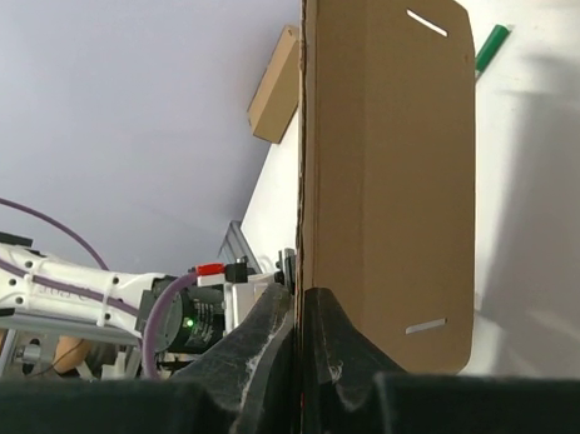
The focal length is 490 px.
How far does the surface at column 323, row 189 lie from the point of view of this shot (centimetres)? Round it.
20 cm.
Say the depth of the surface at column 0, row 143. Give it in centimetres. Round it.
86 cm.
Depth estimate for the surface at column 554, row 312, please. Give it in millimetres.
326 mm.
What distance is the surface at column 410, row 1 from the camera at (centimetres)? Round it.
26 cm.
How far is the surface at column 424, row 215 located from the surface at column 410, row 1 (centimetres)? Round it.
11 cm.
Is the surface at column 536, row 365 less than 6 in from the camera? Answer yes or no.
No.
